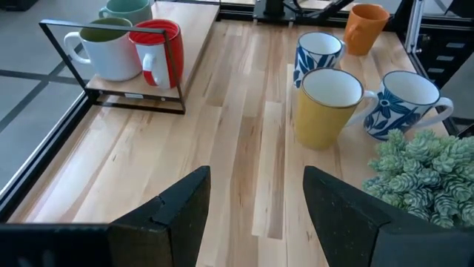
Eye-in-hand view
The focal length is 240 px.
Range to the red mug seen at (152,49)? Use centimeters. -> 37.7 centimeters
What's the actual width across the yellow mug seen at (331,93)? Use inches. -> 5.3 inches
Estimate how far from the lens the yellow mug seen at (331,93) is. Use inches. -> 15.9 inches
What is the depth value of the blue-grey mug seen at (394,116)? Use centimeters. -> 39.1 centimeters
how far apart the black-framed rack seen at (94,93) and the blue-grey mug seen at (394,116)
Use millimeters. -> 569 millimeters
